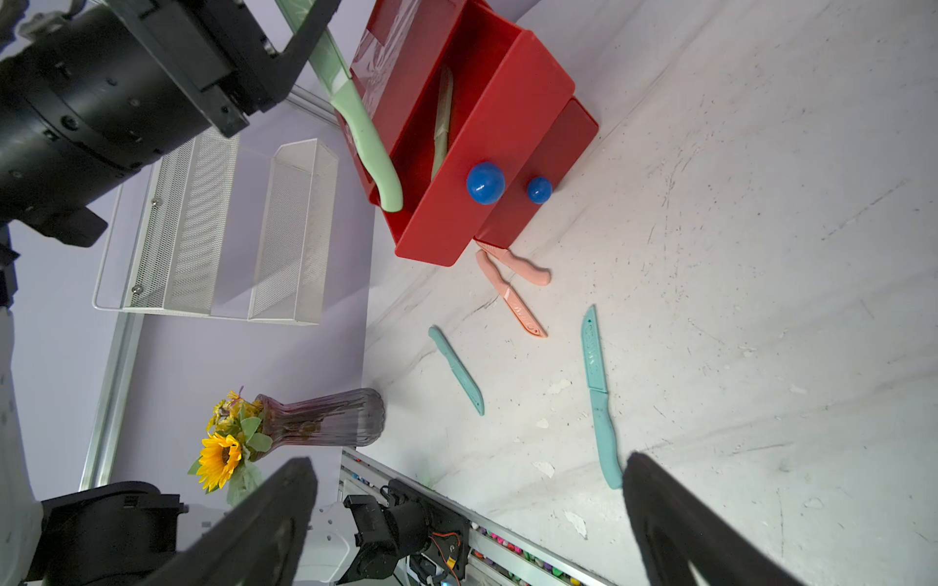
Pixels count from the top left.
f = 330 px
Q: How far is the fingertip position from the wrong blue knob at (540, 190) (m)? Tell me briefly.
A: Close to 0.355 m.
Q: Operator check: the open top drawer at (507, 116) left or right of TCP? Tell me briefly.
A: Right for the open top drawer at (507, 116).
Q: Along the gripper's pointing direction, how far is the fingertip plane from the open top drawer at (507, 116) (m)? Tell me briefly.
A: 0.214 m more.
